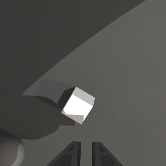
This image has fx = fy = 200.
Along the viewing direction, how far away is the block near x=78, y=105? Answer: 21.1 cm.
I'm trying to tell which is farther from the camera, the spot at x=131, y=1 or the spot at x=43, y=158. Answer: The spot at x=43, y=158.
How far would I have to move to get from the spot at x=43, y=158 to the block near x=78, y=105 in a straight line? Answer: 11.1 cm.
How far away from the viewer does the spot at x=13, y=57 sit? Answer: 23.4 cm.
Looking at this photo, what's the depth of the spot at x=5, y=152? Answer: 23.2 cm.
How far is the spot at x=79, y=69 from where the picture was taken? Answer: 22.6 cm.
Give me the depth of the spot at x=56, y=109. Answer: 24.6 cm.
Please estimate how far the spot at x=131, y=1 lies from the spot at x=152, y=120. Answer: 13.5 cm.
